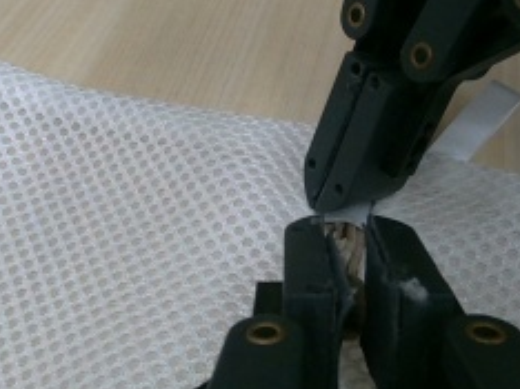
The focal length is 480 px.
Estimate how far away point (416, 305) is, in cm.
7.1
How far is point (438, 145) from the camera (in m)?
0.141
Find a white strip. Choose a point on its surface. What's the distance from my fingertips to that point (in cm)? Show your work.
Where the fingertips would meet: at (347, 254), depth ~ 11.4 cm
White strip: at (485, 123), depth ~ 14.8 cm
Ahead = object depth - fingertip depth = 14.8 - 11.4 = 3.4 cm
Right of the fingertips ~ 4.5 cm
Down from the fingertips ~ -3.8 cm
Distance = sqrt(ahead**2 + right**2 + down**2) = sqrt(3.4**2 + 4.5**2 + (-3.8)**2) = 6.8 cm
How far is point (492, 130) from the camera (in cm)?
14.7
